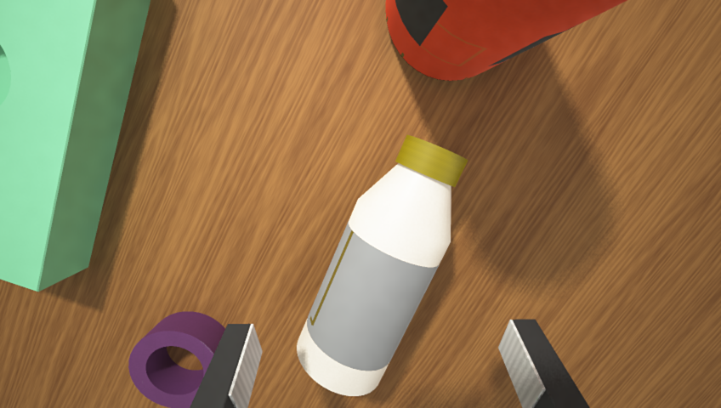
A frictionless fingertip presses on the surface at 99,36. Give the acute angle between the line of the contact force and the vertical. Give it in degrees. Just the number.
90

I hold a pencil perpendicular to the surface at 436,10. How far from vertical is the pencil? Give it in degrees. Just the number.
90

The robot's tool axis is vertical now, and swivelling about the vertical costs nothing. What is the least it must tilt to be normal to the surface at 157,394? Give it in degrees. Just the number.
1

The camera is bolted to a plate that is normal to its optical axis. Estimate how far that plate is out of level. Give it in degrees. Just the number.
13

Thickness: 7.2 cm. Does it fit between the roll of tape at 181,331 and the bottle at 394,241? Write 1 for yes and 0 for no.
0

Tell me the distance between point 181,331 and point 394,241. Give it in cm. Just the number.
13.0

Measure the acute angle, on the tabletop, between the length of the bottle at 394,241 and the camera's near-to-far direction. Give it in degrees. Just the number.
25

